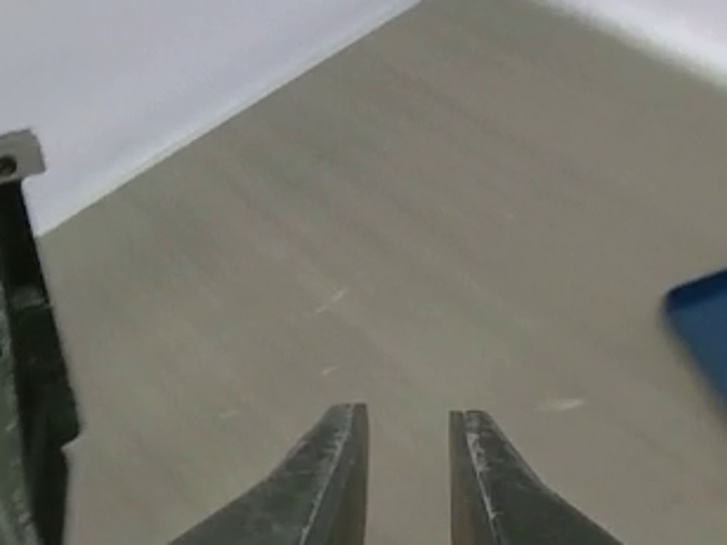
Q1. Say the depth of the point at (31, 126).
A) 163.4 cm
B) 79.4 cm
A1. B

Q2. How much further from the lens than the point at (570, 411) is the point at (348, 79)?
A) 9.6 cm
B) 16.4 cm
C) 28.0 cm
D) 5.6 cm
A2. C

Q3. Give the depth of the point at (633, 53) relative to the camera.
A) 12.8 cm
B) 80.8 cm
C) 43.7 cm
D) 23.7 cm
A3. B

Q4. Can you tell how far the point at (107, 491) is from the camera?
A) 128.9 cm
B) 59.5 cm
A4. B

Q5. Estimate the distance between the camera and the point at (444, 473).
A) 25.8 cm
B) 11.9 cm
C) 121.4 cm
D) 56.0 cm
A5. D

